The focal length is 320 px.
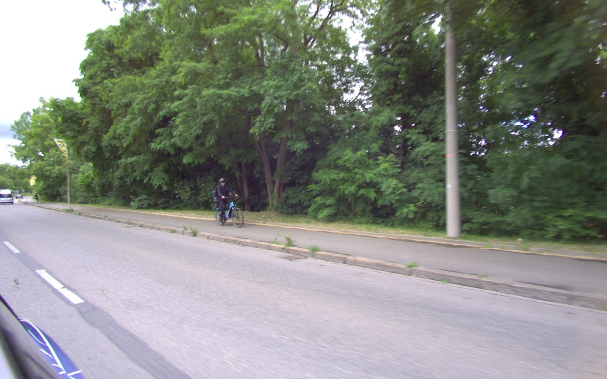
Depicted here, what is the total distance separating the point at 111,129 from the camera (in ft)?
80.0

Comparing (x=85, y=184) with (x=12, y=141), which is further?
(x=12, y=141)

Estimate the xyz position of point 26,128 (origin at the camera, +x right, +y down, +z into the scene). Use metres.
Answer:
(-43.44, -9.39, 50.30)

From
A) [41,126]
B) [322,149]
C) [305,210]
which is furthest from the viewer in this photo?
[41,126]

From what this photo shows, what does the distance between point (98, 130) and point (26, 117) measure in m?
40.9

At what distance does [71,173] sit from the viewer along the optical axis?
132 feet

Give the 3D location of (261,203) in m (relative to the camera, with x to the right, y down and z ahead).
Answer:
(-2.17, 0.83, 18.24)

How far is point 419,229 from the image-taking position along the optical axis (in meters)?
9.57

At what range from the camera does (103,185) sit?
30.1 m

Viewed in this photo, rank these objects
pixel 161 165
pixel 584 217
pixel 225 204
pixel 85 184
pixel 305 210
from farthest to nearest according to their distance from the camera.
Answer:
pixel 85 184
pixel 161 165
pixel 305 210
pixel 225 204
pixel 584 217

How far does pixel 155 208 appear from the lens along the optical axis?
23.8m

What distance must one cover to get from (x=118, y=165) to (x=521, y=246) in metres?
26.4

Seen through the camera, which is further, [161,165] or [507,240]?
[161,165]

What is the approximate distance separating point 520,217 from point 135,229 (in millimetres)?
14537

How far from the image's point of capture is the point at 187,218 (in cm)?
1633

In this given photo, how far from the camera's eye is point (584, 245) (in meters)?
6.52

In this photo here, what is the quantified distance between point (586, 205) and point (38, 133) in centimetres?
5786

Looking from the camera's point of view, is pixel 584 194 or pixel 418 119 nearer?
pixel 584 194

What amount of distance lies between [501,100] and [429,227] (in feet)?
15.1

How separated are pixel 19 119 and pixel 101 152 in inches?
1600

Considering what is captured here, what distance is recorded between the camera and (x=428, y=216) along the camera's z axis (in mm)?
10203

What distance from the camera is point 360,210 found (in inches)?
437

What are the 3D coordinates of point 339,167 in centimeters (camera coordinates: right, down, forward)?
(146, -74, 1131)
